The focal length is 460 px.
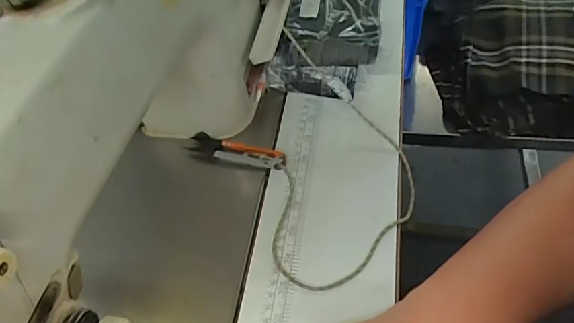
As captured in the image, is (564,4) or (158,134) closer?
(158,134)

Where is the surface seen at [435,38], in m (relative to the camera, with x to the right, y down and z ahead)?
(0.257, -0.214, 0.795)

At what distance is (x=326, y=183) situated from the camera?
1.394ft

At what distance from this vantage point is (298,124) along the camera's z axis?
46.0 centimetres

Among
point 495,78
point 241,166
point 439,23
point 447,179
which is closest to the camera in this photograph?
point 241,166

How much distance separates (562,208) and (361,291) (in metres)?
0.166

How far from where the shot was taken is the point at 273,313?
1.155ft

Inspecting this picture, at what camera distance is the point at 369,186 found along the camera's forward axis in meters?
0.421

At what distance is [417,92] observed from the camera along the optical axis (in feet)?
2.540

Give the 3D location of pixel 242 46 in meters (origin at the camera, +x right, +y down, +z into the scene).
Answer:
(-0.043, -0.113, 0.450)

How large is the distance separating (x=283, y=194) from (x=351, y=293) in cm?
10.9

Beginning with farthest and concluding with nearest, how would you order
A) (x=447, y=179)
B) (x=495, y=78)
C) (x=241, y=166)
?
(x=447, y=179)
(x=495, y=78)
(x=241, y=166)

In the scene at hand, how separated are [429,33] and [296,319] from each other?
24.13 inches

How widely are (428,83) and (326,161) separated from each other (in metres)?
0.416

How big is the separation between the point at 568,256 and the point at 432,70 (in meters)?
0.520

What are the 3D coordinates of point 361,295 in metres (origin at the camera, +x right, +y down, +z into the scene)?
(0.057, 0.102, 0.351)

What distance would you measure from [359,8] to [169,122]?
0.219 meters

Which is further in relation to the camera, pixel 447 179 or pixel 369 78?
pixel 447 179

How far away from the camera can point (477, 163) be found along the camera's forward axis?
1174 millimetres

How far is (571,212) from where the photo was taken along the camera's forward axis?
1.132 ft

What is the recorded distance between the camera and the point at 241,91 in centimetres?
45.4

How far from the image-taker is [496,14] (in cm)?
73.9
